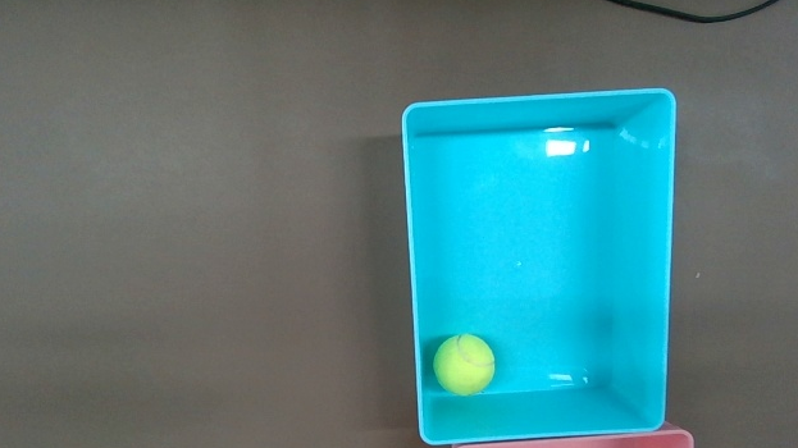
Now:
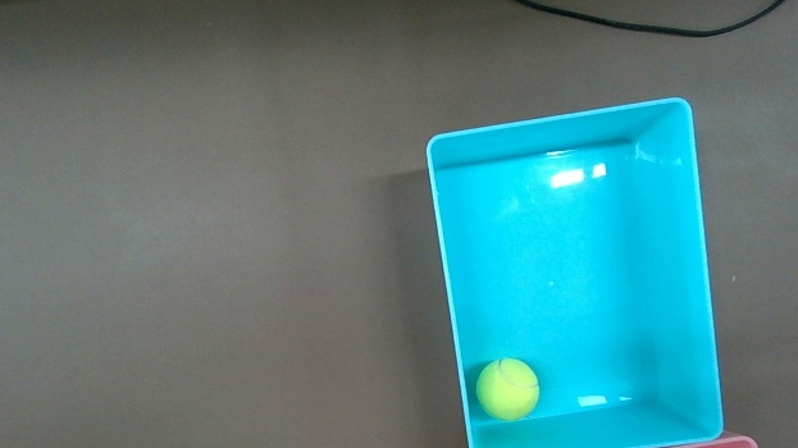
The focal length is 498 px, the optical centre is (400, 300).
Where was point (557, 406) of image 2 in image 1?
[511, 384]
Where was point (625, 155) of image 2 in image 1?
[608, 140]
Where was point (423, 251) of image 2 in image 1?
[393, 219]
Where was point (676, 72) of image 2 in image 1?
[670, 58]
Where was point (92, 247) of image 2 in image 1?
[51, 183]
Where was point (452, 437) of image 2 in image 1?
[406, 405]
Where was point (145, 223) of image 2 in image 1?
[108, 162]
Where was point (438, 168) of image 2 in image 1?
[415, 136]
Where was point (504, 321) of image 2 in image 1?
[468, 297]
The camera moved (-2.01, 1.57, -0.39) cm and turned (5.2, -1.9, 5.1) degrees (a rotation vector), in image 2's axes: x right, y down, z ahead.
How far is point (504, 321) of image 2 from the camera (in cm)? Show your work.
Match in image 1: (468, 297)
Lens distortion: small
Without the rotation = (468, 297) rotated by (-5.2, 1.9, -5.1) degrees = (487, 336)
Shift in x = 487 - 504 = -17 px
Pixels from centre = 487 - 400 = 87 px
Depth = (focal length · move right - pixels from centre · move ahead) / shift = (498 · (-2.01) - 87 · (-0.39)) / (-17) = (-1000.98 - (-33.93)) / (-17) = -967.05 / (-17) = 56.9 cm
